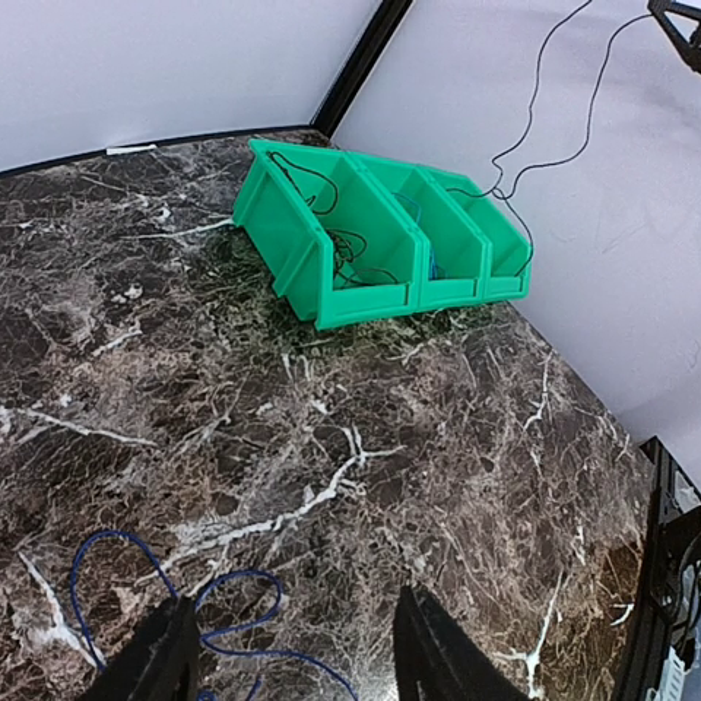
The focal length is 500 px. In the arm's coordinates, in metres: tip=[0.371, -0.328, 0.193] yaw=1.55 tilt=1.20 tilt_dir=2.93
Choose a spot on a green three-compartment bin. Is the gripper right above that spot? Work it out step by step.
Green three-compartment bin: pixel (361, 237)
Where the gripper would land: (148, 674)
Gap right in the picture ≈ 0.137 m
Gap up in the picture ≈ 0.379 m
Picture right, in the arm's axes = (cos(yaw), sin(yaw)) = (cos(1.55), sin(1.55)) = (0.021, 1.000)
Picture up, in the arm's axes = (-sin(yaw), cos(yaw)) = (-1.000, 0.021)
Move = gap right × picture right + gap up × picture up = 0.137 × (0.021, 1.000) + 0.379 × (-1.000, 0.021) = (-0.376, 0.145) m
Target = tip + move = (0.371, -0.328) + (-0.376, 0.145) = (-0.005, -0.183) m
Distance to move = √((-0.376)² + 0.145²) = 0.403 m
Lined up (within 0.02 m)? 0.403 ≥ 0.02, so no
